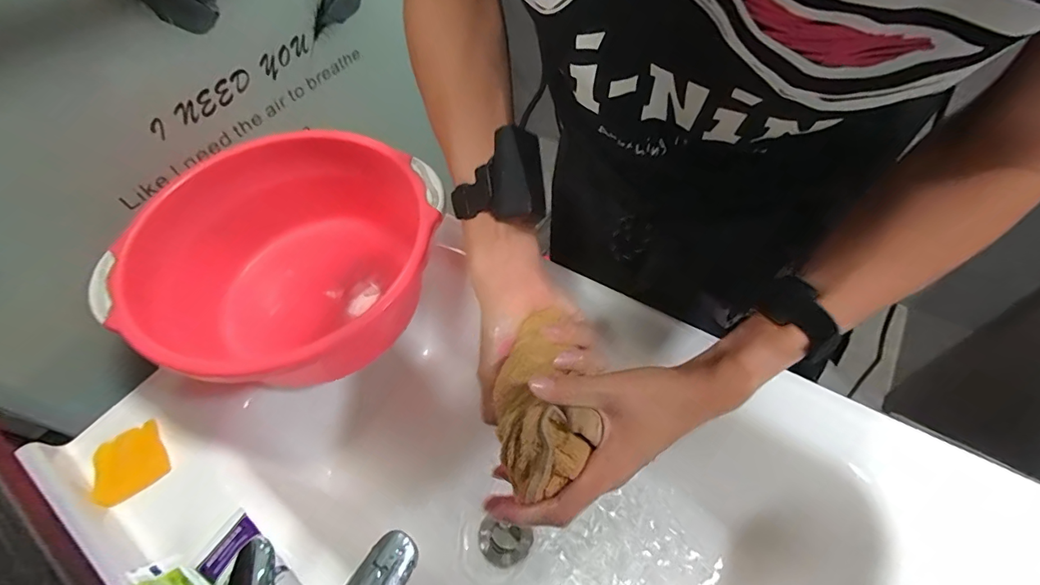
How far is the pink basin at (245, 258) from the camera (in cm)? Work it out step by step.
Opposite edges: (94, 267), (425, 267)
Real size ≈ 37.7 cm
Apparent size = 425 − 94 = 331 px
Focal length ≈ 450 px
Depth = focal length × real size / apparent size = 450 × 37.7 / 331 = 51.3 cm
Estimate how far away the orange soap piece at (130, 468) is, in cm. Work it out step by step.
Opposite edges: (91, 495), (168, 453)
Real size ≈ 8.8 cm
Apparent size = √((168 − 91)² + (495 − 453)²) = 88 px
Depth = focal length × real size / apparent size = 450 × 8.8 / 88 = 45.0 cm
